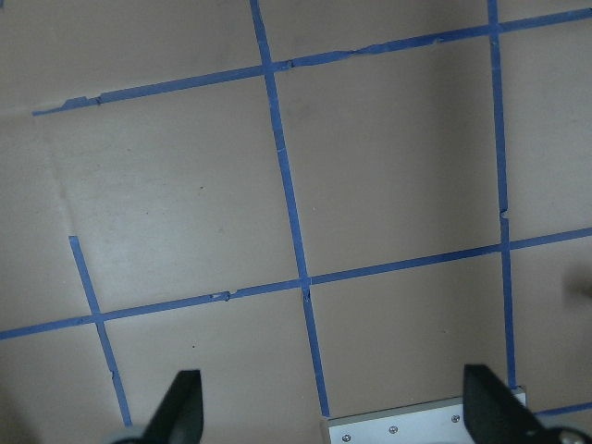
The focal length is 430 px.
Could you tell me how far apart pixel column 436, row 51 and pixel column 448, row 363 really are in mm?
approx 374 mm
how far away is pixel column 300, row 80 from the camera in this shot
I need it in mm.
Pixel column 300, row 80 sits about 454 mm away.
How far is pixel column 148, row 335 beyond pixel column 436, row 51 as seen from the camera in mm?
69 mm.
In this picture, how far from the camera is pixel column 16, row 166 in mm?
It's about 465 mm away.
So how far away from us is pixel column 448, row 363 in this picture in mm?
I'd say 545 mm.
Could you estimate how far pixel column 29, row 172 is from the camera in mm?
It's 467 mm away.
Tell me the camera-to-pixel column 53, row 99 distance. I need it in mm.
Pixel column 53, row 99 sits about 449 mm away.
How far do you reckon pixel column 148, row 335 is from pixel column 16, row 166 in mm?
Straight line: 239 mm.
